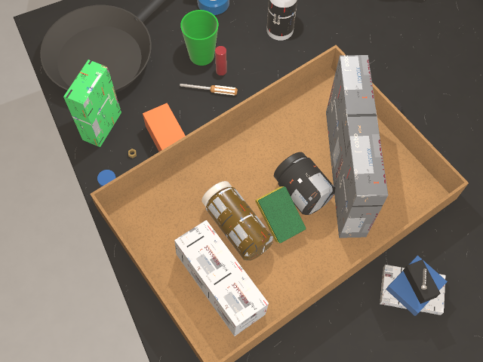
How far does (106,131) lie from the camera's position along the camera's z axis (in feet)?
4.37

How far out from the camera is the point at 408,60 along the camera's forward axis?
143.6cm

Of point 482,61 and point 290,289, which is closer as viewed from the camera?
point 290,289

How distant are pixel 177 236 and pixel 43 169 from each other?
3.111 ft

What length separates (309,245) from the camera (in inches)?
48.91

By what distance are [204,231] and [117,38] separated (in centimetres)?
54.4

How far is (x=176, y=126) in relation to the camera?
1.29 m

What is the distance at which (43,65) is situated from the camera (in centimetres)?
136.7

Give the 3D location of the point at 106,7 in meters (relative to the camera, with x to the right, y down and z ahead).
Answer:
(-0.303, -0.390, 1.441)

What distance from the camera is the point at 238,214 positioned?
1193 millimetres

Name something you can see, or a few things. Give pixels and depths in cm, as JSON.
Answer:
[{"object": "box", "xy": [93, 102], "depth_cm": 122.2}, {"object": "screwdriver", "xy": [215, 89], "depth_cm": 138.0}]

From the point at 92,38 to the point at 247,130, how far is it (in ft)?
1.39

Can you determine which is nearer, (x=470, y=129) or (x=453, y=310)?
(x=453, y=310)

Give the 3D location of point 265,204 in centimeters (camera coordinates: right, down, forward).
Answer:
(4.5, 4.4, 121.1)

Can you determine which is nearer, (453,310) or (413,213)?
(453,310)

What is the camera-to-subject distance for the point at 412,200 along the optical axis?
128.5 cm

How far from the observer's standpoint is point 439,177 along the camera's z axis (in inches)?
50.81

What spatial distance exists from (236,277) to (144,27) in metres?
0.62
